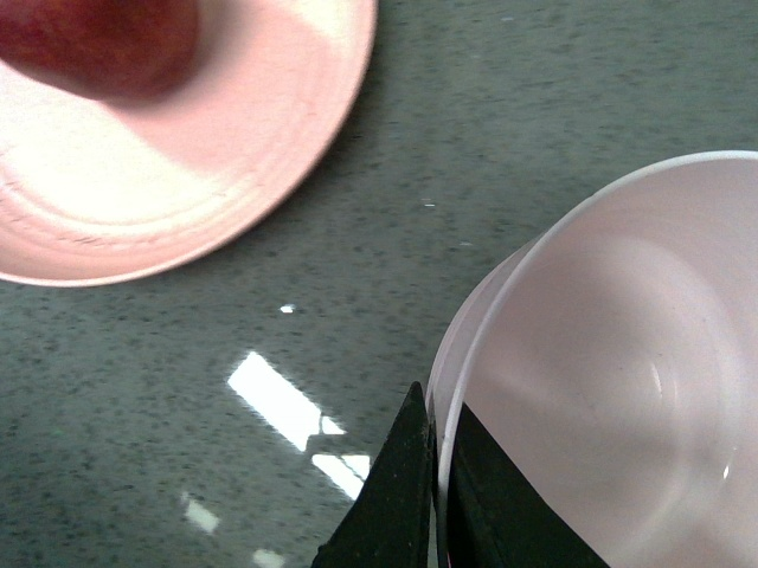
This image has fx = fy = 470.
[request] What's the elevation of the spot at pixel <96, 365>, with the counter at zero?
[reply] About 0.0 cm
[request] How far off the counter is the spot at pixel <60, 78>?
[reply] About 5.1 cm
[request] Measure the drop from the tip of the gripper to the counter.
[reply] About 8.9 cm
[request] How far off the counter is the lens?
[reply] About 19.2 cm
